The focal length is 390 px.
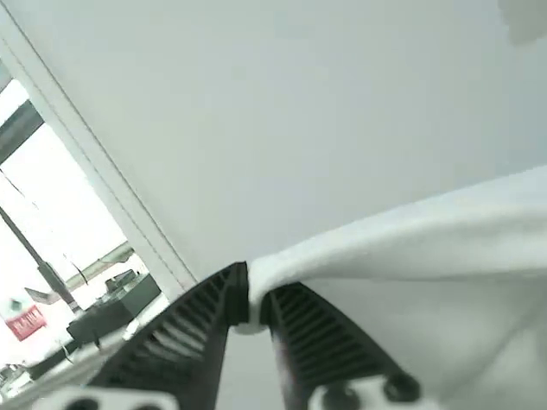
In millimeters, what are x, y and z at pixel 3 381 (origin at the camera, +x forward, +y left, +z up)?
(1324, 927, -607)

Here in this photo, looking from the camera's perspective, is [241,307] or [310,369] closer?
[310,369]

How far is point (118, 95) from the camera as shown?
47.4 cm

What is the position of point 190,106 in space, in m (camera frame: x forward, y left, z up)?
(0.457, 0.097, 0.115)

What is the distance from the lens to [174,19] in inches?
17.21

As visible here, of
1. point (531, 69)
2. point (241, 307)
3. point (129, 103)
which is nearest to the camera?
point (241, 307)

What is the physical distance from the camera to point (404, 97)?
0.403m

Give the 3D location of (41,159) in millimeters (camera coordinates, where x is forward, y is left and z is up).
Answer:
(2160, 1282, 253)

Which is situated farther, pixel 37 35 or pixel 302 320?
pixel 37 35

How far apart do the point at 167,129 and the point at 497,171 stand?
14.47 inches

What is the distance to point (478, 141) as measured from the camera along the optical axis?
397mm

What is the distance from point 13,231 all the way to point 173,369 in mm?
2552

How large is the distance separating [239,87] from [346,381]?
1.311ft

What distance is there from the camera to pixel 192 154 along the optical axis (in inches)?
18.57

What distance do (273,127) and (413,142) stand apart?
0.498 ft

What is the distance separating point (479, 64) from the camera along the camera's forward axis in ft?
1.250

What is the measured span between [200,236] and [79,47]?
0.269 meters

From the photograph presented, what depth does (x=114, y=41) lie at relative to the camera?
45.8cm

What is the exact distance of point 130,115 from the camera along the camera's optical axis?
0.477m

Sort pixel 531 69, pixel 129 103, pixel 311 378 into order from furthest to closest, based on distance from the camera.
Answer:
pixel 129 103
pixel 531 69
pixel 311 378

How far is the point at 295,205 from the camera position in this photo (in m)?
0.455

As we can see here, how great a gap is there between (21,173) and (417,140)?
7.843 feet
